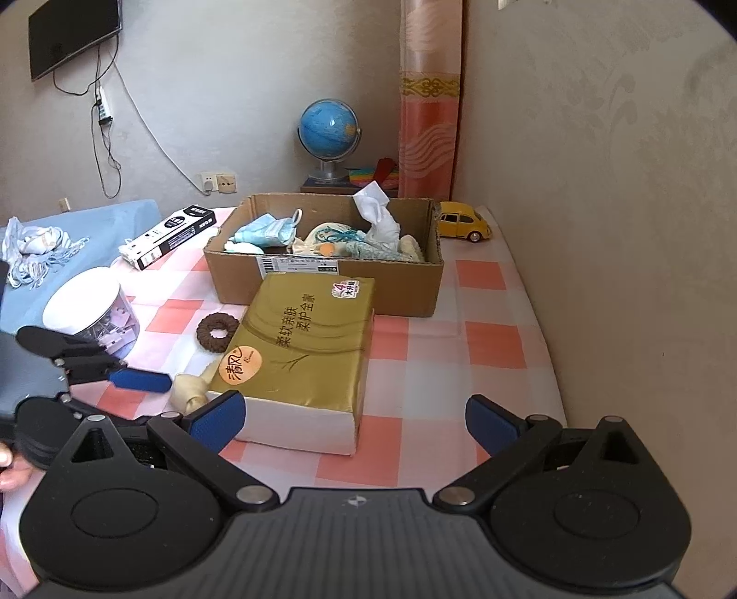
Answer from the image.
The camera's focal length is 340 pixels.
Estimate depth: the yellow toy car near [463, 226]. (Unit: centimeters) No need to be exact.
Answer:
~43 cm
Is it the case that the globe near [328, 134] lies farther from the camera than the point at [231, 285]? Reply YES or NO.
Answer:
YES
